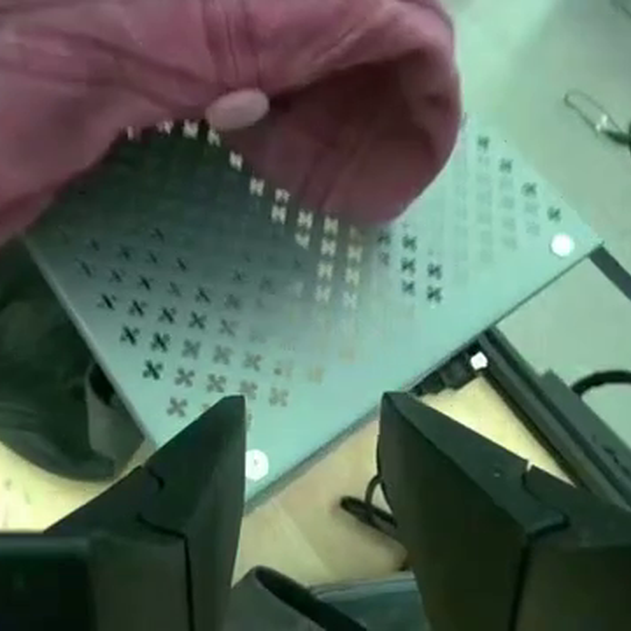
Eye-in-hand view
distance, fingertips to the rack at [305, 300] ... 4.5 in
